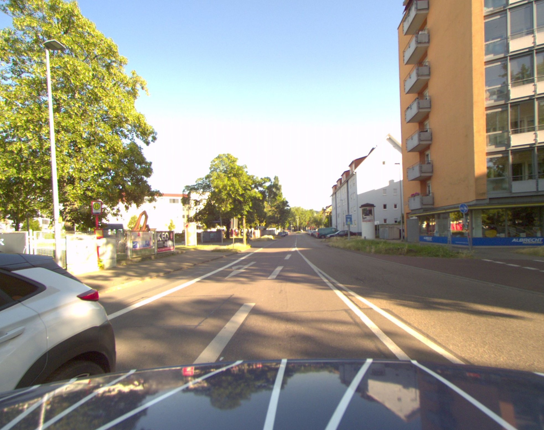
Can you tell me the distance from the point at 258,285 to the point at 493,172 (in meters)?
17.6

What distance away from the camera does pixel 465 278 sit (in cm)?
801

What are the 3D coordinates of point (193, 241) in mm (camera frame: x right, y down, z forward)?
(-8571, 2937, 28011)

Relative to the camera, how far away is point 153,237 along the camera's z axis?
16607 millimetres

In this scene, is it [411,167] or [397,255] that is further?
[411,167]

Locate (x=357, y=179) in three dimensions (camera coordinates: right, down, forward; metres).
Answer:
(16.17, -6.50, 47.48)

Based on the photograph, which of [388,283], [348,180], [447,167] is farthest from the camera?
[348,180]

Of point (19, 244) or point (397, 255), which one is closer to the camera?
point (19, 244)

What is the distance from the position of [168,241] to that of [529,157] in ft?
79.4

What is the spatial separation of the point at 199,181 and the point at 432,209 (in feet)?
115

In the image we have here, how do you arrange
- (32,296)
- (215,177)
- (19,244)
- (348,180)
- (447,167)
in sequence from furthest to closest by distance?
(348,180), (215,177), (447,167), (19,244), (32,296)

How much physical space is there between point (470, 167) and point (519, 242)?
5526mm

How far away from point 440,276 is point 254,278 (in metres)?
6.66

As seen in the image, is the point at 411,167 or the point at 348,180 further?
the point at 348,180

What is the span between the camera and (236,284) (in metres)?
8.24

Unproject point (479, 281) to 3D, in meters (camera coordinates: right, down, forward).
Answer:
(6.60, 2.12, 7.54)

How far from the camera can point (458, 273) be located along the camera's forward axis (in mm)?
8980

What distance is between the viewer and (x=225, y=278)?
958 centimetres

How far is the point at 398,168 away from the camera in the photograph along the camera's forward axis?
46543mm

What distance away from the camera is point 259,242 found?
3761 cm

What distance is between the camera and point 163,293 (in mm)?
7663

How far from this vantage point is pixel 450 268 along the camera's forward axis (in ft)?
32.4

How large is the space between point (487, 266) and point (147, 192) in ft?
58.7
